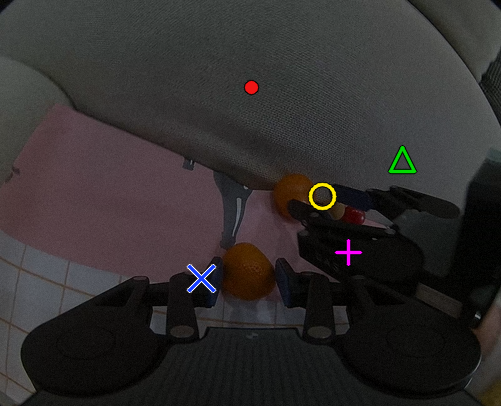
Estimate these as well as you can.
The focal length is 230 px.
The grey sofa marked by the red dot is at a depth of 184 mm.
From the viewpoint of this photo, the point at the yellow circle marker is 268 mm away.
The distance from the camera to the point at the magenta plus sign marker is 134 mm.
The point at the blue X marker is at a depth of 108 mm.
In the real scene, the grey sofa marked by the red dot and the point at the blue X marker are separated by 159 mm, point to point.
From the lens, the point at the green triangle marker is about 236 mm away.
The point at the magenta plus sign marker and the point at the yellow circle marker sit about 143 mm from each other.
